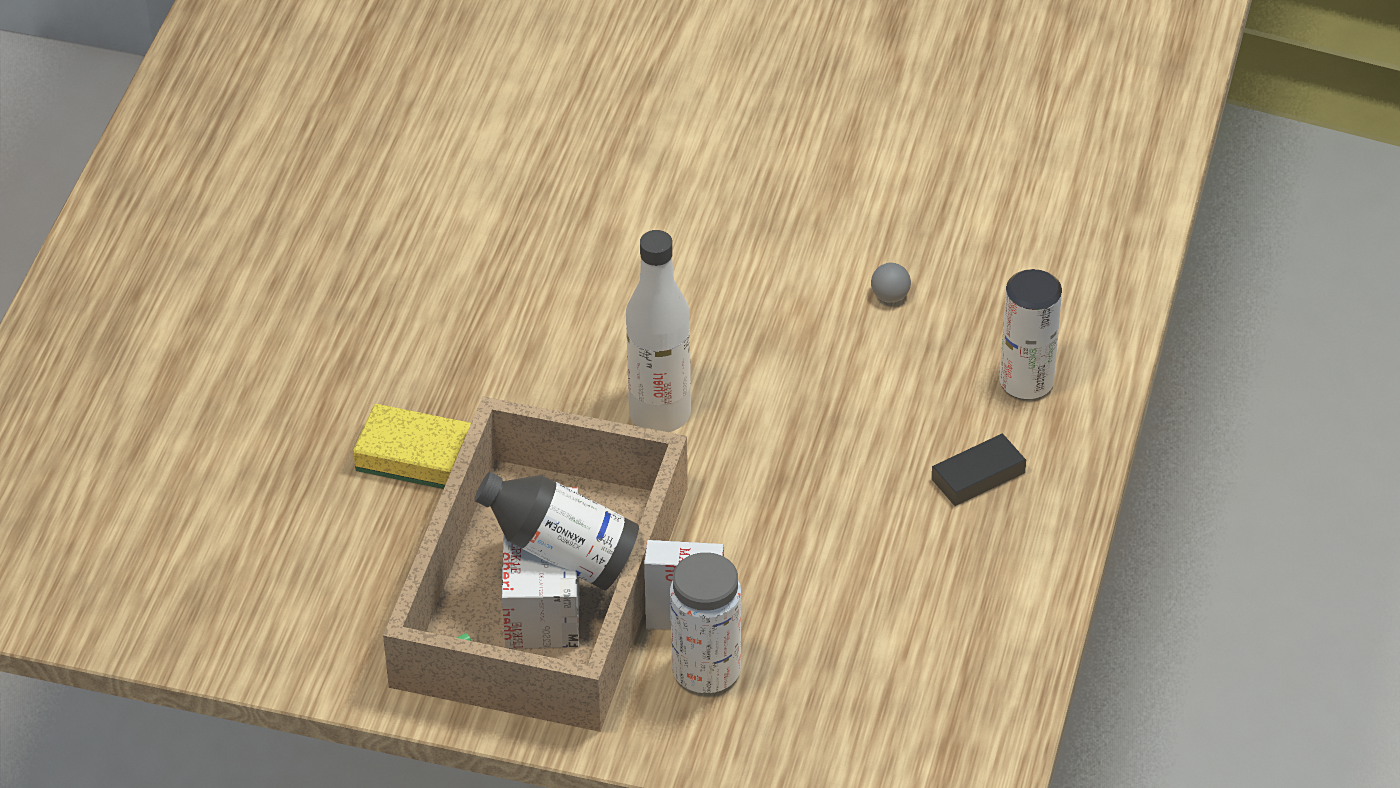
Along the camera's viewing axis, the box located at (978, 469) is 3.62 meters out.
The real-world distance between pixel (595, 685) and the box located at (978, 469) is approximately 0.46 meters.
Between the can located at (1030, 334) and the jar located at (705, 623), the distance is 0.47 meters.
